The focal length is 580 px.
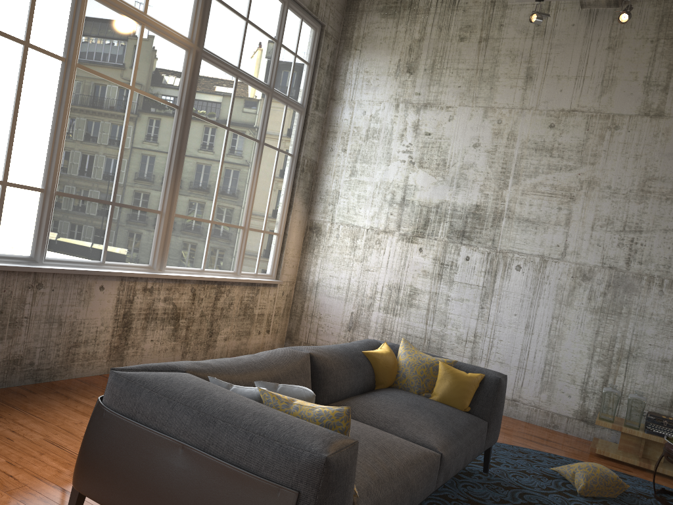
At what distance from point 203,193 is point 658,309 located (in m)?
4.91

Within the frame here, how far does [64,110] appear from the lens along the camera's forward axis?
461cm

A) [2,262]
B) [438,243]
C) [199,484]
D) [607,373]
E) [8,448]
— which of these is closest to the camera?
[199,484]

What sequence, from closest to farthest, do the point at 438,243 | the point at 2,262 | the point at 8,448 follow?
the point at 8,448
the point at 2,262
the point at 438,243

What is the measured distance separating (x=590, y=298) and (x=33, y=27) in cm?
578

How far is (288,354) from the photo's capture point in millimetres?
3668

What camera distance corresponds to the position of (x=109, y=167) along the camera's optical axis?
5.12 m

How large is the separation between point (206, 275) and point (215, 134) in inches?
60.4

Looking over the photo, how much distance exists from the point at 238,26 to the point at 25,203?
120 inches

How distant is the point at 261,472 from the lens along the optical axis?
7.23 ft

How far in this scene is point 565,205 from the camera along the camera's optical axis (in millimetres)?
6486

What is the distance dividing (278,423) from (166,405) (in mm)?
525

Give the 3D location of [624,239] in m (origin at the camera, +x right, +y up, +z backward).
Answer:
(3.07, 0.34, -6.20)

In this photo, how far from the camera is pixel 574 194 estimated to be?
6452mm

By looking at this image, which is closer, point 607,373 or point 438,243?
point 607,373

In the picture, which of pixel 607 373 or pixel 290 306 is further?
pixel 290 306

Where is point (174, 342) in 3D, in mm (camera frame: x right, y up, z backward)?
(-1712, -749, -6157)

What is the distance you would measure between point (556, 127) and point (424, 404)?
405 cm

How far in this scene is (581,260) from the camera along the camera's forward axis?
251 inches

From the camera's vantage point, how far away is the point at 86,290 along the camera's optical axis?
5.06 meters

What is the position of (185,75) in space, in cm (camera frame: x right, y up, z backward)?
(-148, 191, -568)

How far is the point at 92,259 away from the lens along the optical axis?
5.14 m

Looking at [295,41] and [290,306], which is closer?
[295,41]
